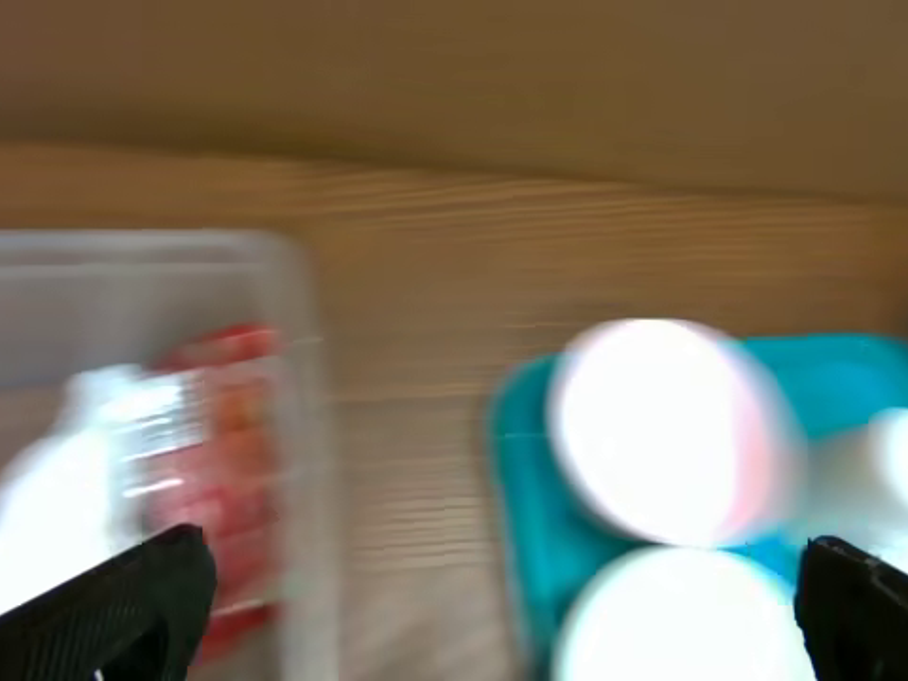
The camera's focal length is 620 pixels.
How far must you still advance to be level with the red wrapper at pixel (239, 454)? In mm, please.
Around 149mm forward.
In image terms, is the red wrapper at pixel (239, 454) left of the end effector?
Yes
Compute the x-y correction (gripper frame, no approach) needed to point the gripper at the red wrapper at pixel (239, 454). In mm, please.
The gripper should go 117mm left and 91mm down.
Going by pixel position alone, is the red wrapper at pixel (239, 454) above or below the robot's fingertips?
In the picture, the red wrapper at pixel (239, 454) is above the robot's fingertips.
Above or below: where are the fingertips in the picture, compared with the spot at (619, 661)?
In the picture, the fingertips are above the spot at (619, 661).
